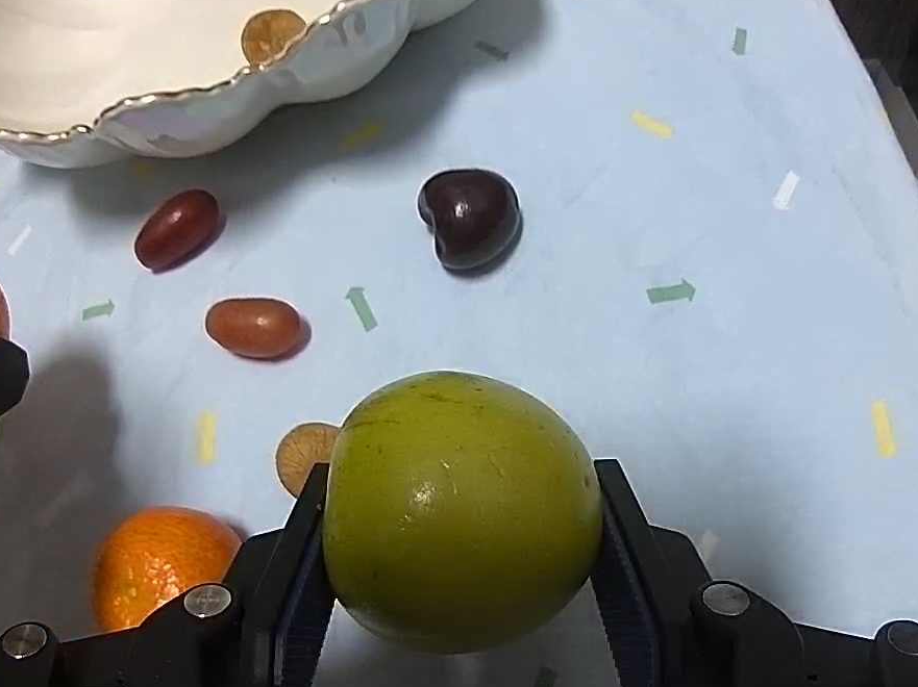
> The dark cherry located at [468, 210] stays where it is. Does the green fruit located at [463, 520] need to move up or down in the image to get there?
up
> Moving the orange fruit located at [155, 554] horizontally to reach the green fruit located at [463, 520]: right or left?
right
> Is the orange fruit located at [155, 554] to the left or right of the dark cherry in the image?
left
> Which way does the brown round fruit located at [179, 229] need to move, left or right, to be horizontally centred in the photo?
right
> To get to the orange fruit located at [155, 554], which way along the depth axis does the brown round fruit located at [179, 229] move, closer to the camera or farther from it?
closer
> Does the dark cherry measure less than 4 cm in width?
yes
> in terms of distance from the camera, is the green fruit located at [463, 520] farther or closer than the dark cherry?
closer
